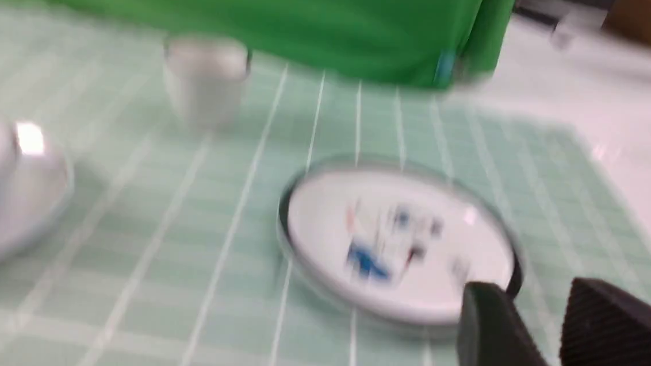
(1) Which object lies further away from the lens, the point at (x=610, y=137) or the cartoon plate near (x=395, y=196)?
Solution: The point at (x=610, y=137), by depth.
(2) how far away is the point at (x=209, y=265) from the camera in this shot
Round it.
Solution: That's 37 centimeters.
